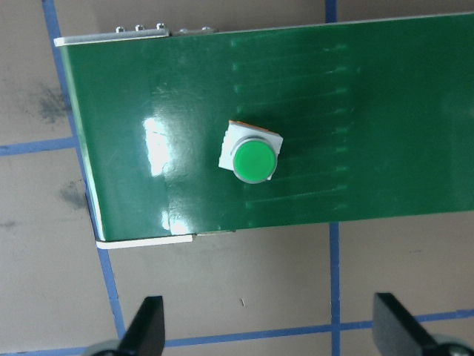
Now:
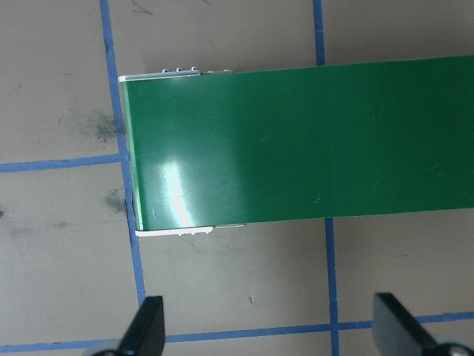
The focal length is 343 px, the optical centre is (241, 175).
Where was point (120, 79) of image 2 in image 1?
[57, 43]
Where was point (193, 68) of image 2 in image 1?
[159, 26]
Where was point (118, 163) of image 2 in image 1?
[73, 149]
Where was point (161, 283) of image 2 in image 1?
[136, 287]
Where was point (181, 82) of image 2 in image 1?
[144, 46]
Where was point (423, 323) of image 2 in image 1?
[431, 321]
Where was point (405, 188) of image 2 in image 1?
[435, 184]
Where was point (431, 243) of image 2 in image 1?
[450, 236]
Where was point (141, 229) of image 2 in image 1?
[104, 239]
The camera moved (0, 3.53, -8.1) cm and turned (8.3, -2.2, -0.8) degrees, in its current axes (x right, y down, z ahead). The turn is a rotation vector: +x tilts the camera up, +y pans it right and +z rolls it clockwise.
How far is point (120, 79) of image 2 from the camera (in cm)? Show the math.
Match in image 1: (57, 43)
Lens distortion: small
Corrected for the turn = (57, 43) rotated by (-8.3, 2.2, 0.8) degrees = (82, 97)
Shift in x = 82 − 120 = -38 px
Pixels from centre = 82 − 241 = -159 px
Depth = (focal length × move right − pixels from centre × move ahead) / shift = (343 × 0 − (-159) × (-8.1)) / (-38) = (0 − 1287.9) / (-38) = -1287.9 / (-38) = 33.9 cm
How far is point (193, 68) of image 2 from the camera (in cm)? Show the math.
Match in image 1: (159, 26)
Lens distortion: small
Corrected for the turn = (159, 26) rotated by (-8.3, 2.2, 0.8) degrees = (178, 82)
Shift in x = 178 − 193 = -15 px
Pixels from centre = 178 − 241 = -63 px
Depth = (focal length × move right − pixels from centre × move ahead) / shift = (343 × 0 − (-63) × (-8.1)) / (-15) = (0 − 510.3) / (-15) = -510.3 / (-15) = 34.0 cm
